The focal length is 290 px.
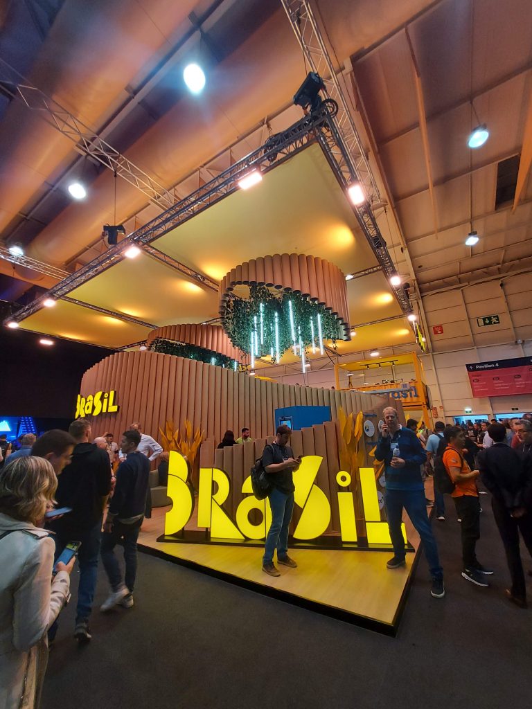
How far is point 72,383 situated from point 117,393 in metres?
7.64

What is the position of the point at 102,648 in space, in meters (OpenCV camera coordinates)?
(-1.10, 1.98, 1.95)

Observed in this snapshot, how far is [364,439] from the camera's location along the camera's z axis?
379cm

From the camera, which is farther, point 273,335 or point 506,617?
point 273,335

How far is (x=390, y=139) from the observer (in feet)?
19.3

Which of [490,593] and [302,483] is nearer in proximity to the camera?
[490,593]

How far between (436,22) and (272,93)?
2.60m

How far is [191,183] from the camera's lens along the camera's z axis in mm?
6449

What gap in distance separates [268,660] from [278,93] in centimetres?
625

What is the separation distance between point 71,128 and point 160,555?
250 inches

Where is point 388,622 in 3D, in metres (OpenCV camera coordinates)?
(0.85, 1.87, 2.02)

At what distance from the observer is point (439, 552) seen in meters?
3.28

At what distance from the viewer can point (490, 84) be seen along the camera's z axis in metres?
4.94

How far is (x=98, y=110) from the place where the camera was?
4.29 m

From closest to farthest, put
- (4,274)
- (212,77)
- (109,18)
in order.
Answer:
(109,18), (212,77), (4,274)

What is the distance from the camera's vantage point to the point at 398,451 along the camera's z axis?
2.85 meters

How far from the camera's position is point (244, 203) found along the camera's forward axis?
5.35 meters

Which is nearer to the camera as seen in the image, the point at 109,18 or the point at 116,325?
the point at 109,18

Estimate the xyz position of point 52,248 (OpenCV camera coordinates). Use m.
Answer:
(-5.34, -2.64, 7.22)

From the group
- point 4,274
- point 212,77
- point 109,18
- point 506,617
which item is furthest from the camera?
point 4,274

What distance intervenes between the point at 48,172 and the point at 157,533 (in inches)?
242

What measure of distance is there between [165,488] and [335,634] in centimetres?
453

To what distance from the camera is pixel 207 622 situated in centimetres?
219
